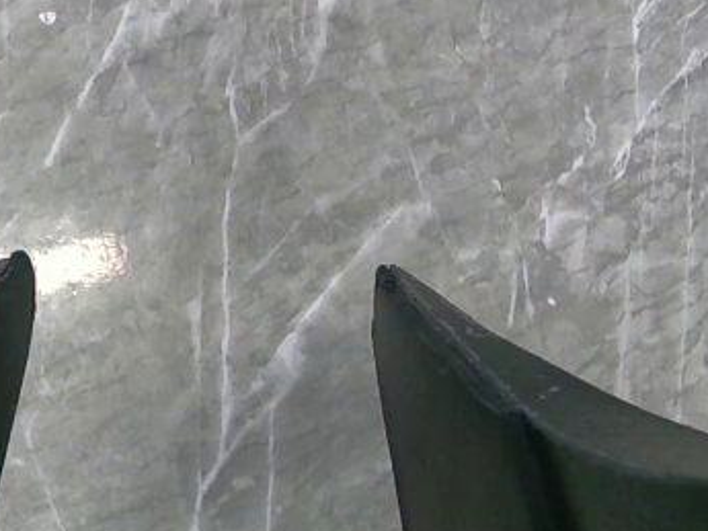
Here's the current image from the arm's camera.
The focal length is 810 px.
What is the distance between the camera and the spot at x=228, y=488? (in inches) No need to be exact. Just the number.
13

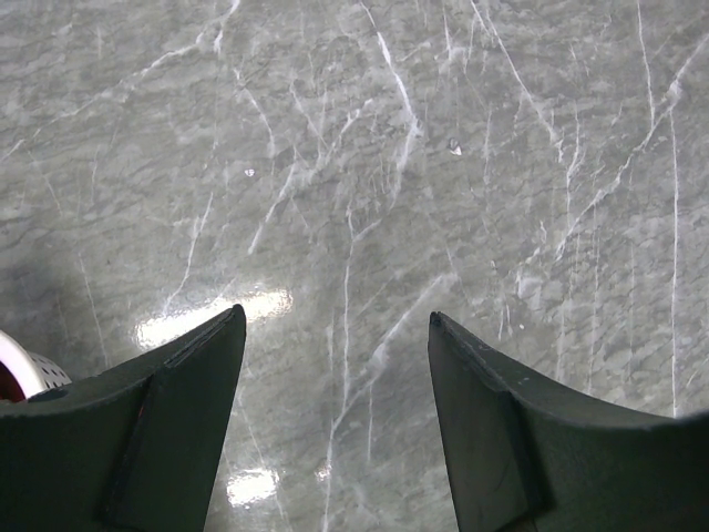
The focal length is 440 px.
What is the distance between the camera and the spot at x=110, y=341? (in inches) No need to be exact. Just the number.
13

